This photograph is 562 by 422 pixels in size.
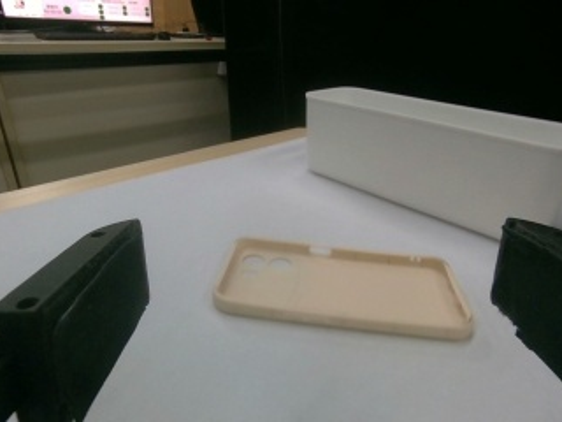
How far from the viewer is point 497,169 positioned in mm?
318

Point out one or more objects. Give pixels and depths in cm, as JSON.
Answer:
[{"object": "phone case", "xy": [343, 287], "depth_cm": 27.9}]

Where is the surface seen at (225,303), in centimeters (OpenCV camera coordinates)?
(-3.6, 6.0, 24.6)

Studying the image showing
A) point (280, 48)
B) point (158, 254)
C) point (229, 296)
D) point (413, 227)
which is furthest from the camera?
point (280, 48)

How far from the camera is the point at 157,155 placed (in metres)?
1.71

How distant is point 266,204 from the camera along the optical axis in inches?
15.38

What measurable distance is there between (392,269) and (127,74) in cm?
148.0

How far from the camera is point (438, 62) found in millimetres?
1019

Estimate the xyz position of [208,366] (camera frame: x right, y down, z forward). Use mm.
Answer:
(-40, 86, 210)

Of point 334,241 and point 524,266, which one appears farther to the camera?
point 334,241

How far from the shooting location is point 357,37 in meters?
1.21

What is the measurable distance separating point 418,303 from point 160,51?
3.808 ft

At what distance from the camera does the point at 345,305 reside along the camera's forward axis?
10.31 inches

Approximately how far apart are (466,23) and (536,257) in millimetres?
1061

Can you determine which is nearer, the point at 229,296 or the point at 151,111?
the point at 229,296

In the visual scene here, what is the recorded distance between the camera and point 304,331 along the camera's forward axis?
9.38 inches

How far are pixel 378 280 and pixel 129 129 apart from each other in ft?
4.94

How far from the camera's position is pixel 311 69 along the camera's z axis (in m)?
1.40
